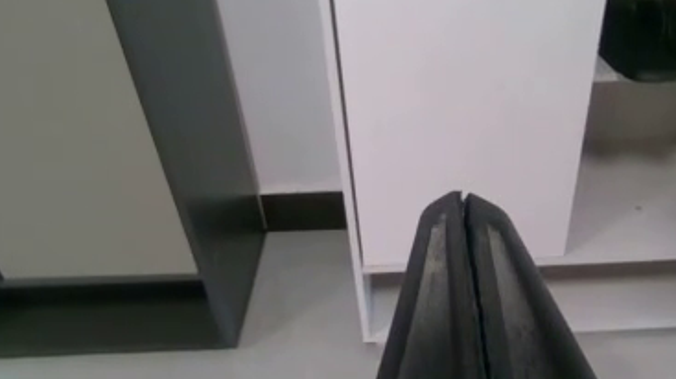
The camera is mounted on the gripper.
Point (258, 114) lies at roughly 92.9 cm from the camera.
In this image, the depth of point (288, 252) is roughly 98.3 cm.
Point (19, 186) has a depth from the camera of 69.1 cm.
The range from the camera to point (476, 48) is 56.3 cm.
